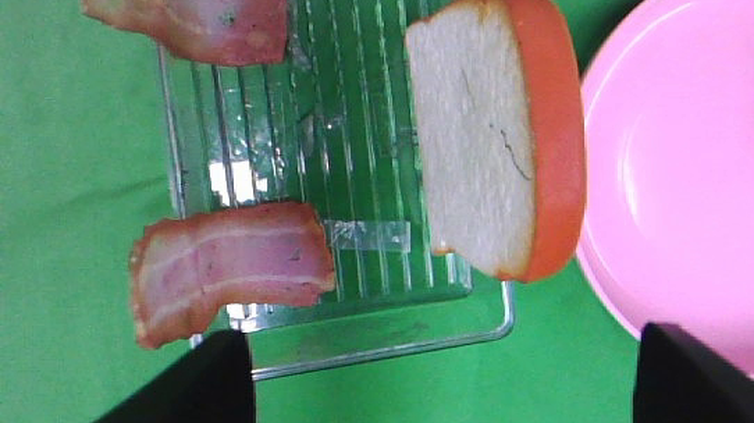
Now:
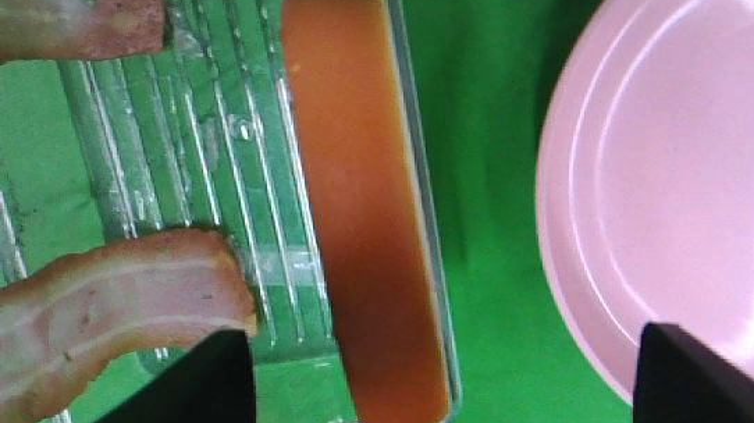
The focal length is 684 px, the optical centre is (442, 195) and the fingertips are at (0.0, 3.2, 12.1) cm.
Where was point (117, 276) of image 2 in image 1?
[228, 237]
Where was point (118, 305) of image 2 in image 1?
[227, 261]
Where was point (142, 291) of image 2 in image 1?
[242, 253]
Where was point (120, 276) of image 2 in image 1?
[229, 237]
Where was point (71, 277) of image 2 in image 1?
[207, 229]
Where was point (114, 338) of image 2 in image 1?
[223, 289]
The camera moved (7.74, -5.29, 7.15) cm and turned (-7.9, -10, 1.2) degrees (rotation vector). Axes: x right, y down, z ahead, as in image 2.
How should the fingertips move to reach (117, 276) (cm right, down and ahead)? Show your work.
In image 1: (228, 237)
Lens distortion: small
With the camera's turn undone = (228, 237) rotated by (7.9, 10, -1.2) degrees = (353, 146)
Disparity in x = 353 - 117 = 236 px
Pixels from centre = 353 - 442 = -89 px
Depth = (focal length × move right - pixels from centre × move ahead) / disparity = (684 × 7.74 - (-89) × 7.15) / 236 = (5294.16 - (-636.35)) / 236 = 5930.51 / 236 = 25.1 cm
Right of the camera = (x - centre x) × depth / focal length = (117 - 442) × 25.1 / 684 = -11.9 cm
Down from the camera = (y - centre y) × depth / focal length = (276 - 195) × 25.1 / 684 = 3.0 cm
From the fingertips = (right, down, depth) - fingertips = (-11.9, 3.0, 25.1) - (0.0, 3.2, 12.1) = (-11.9, -0.2, 13.0) cm
Would closing now pinch that exact spot? no
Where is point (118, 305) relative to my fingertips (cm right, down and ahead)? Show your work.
In image 1: (227, 261)
Lens distortion: small
With the camera's turn undone = (227, 261) rotated by (7.9, 10, -1.2) degrees = (354, 169)
Disparity in x = 354 - 118 = 236 px
Pixels from centre = 354 - 442 = -88 px
Depth = (focal length × move right - pixels from centre × move ahead) / disparity = (684 × 7.74 - (-88) × 7.15) / 236 = (5294.16 - (-629.2)) / 236 = 5923.36 / 236 = 25.1 cm
Right of the camera ≈ -11.7 cm
Down from the camera ≈ 4.0 cm
From the fingertips = (right, down, depth) - fingertips = (-11.7, 4.0, 25.1) - (0.0, 3.2, 12.1) = (-11.7, 0.8, 13.0) cm
Would closing now pinch that exact spot? no
